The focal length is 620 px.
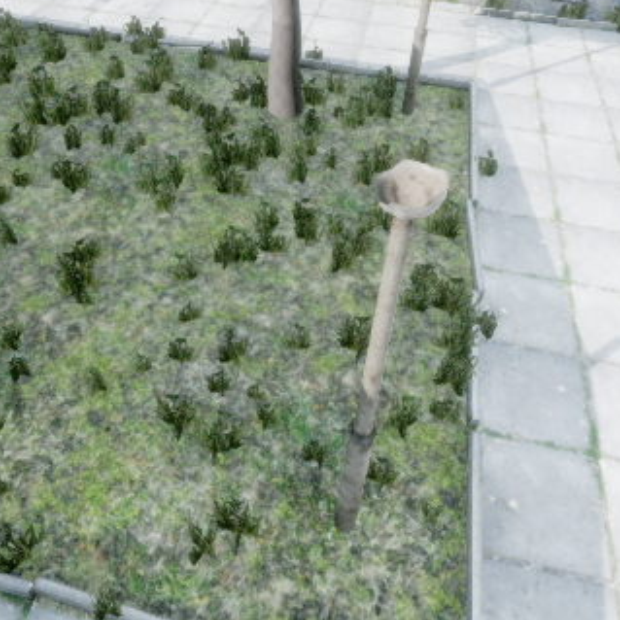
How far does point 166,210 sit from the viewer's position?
728cm

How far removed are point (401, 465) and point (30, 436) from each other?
10.1 feet

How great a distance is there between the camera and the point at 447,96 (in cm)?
931

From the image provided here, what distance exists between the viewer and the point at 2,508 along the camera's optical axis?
201 inches

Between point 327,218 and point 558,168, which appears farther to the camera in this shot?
point 558,168

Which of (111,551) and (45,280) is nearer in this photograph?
(111,551)

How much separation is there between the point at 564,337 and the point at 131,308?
4.35 m

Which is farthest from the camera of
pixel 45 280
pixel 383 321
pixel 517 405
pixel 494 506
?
pixel 45 280

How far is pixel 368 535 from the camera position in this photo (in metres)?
5.13

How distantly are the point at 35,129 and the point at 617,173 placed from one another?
7.72m

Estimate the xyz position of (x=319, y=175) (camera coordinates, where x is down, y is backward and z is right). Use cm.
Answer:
(-177, -787, 12)

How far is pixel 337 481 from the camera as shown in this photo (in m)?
5.38

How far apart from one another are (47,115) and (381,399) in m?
5.89

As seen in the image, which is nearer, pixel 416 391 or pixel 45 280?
pixel 416 391

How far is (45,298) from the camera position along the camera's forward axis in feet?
20.9

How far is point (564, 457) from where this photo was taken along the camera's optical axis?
5.61 meters

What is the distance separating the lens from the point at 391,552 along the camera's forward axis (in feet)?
16.6

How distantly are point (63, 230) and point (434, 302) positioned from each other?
4.20 metres

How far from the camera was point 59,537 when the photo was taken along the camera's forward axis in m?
4.99

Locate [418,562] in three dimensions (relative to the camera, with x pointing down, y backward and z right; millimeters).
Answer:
(1773, -5033, 792)

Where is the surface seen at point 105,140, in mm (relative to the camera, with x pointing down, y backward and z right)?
(-2290, -8015, -2741)

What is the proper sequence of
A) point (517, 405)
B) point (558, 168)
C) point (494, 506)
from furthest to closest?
point (558, 168) → point (517, 405) → point (494, 506)

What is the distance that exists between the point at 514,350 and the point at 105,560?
156 inches
